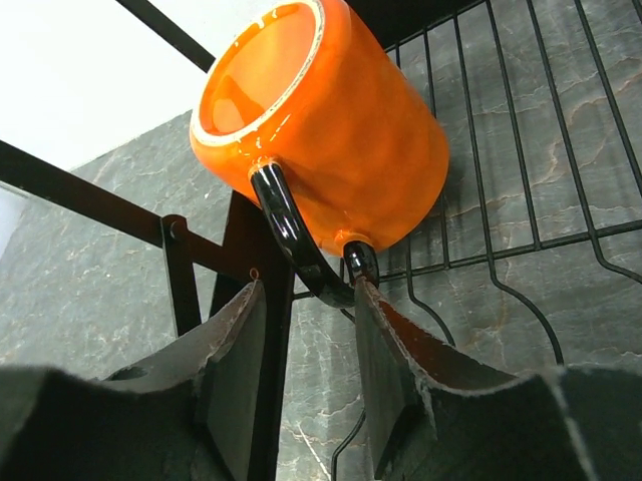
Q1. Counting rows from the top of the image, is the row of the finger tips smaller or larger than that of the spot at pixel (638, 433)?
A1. smaller

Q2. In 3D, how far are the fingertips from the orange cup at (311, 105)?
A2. 0.062 m

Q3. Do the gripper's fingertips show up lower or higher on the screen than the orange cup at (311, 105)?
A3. lower

